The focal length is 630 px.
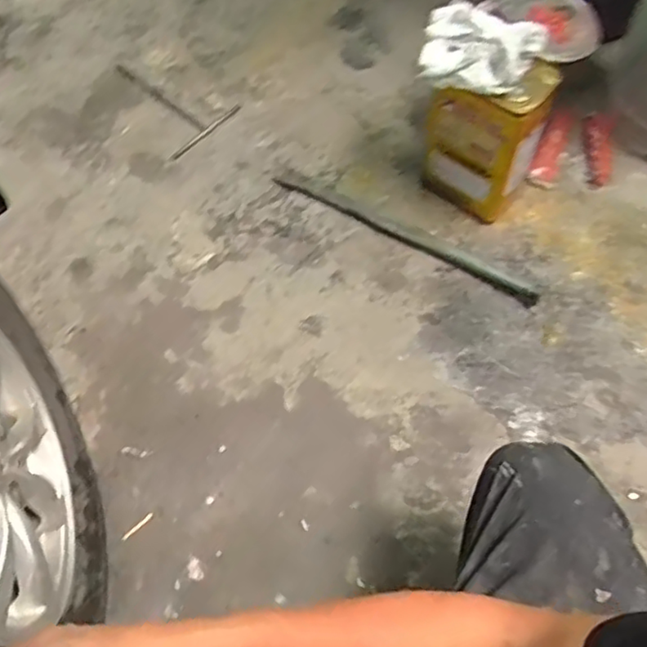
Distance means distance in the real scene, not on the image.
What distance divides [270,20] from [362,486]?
1076 mm

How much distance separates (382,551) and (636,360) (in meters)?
0.510

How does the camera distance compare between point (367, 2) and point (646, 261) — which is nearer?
point (646, 261)

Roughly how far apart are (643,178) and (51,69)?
135.5 centimetres

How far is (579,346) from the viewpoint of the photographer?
1.027 metres

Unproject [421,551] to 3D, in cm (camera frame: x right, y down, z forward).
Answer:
(14.5, 33.6, 90.2)

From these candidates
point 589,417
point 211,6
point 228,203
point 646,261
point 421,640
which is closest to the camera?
point 421,640

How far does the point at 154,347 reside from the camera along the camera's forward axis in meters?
1.107

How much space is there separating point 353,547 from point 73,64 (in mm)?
1318

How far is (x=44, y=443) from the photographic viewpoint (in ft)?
2.856

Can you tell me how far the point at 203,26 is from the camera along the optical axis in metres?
1.523

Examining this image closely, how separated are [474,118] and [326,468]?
2.000ft

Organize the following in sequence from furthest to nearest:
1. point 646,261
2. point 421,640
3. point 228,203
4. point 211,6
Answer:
point 211,6 → point 228,203 → point 646,261 → point 421,640

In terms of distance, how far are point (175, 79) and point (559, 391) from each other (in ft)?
3.610

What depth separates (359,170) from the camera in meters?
1.275

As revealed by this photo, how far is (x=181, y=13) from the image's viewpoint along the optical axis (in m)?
1.497

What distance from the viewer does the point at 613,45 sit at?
118.0 centimetres

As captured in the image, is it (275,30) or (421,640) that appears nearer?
(421,640)

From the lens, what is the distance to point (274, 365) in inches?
42.43

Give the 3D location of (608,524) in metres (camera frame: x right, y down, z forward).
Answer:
(0.281, 0.199, 0.604)

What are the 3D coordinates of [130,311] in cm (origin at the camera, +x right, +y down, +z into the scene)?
(-35.3, -2.0, 114.6)

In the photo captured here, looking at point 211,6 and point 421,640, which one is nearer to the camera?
point 421,640

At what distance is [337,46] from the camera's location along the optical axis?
4.740 ft
